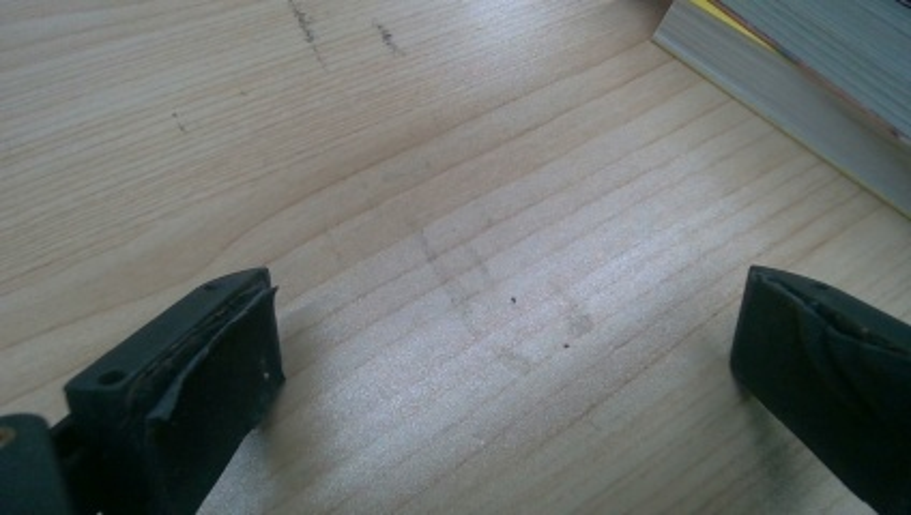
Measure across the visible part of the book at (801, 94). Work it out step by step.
Physical size ≈ 1.4 cm
Edge pixels: (779, 126), (814, 77)
Size in pixels = √((814 − 779)² + (126 − 77)²) = 60 px
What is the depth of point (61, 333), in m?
0.100
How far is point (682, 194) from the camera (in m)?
0.115
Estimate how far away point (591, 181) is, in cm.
11.7
